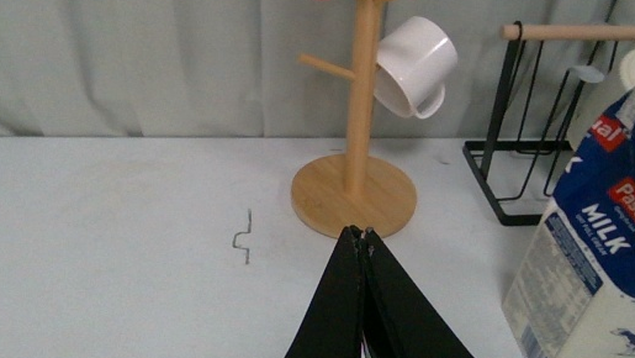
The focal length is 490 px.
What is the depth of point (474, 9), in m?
0.49
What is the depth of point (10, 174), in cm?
52.7
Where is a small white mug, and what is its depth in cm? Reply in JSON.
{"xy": [418, 57], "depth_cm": 41.3}
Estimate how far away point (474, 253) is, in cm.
43.7
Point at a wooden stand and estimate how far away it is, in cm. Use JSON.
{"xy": [352, 188], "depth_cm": 47.4}
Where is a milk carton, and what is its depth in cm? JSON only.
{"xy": [604, 287], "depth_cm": 27.3}
